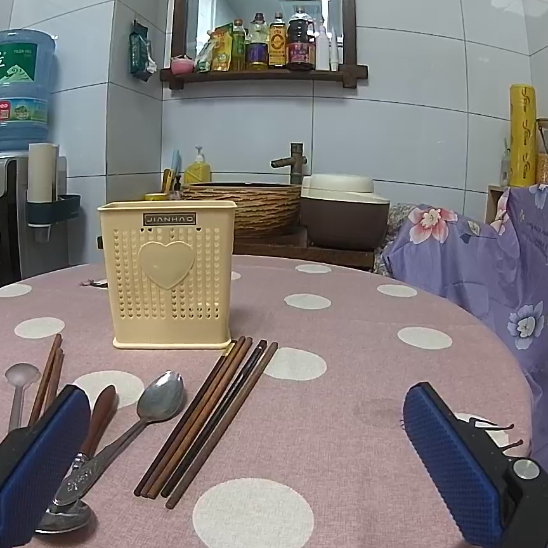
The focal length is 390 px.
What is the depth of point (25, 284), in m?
0.628
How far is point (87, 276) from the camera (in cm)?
69.3
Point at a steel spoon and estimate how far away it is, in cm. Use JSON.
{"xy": [146, 417], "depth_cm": 29.3}
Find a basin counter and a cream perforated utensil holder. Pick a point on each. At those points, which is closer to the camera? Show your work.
Basin counter: pixel (277, 221), depth ≈ 110.3 cm
Cream perforated utensil holder: pixel (170, 275), depth ≈ 39.9 cm
Depths: 39.9 < 110.3
Closer: cream perforated utensil holder
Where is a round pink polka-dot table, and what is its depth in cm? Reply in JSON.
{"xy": [309, 411], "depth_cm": 31.2}
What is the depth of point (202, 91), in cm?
139.9
